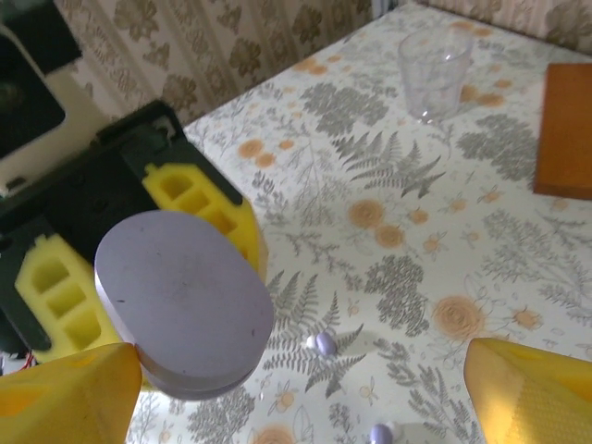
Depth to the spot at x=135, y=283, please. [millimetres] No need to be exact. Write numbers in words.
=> one hundred one millimetres
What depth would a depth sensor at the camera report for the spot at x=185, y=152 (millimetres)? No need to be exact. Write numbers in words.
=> one hundred forty-four millimetres
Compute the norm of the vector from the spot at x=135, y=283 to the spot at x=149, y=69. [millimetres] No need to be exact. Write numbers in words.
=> six hundred sixteen millimetres
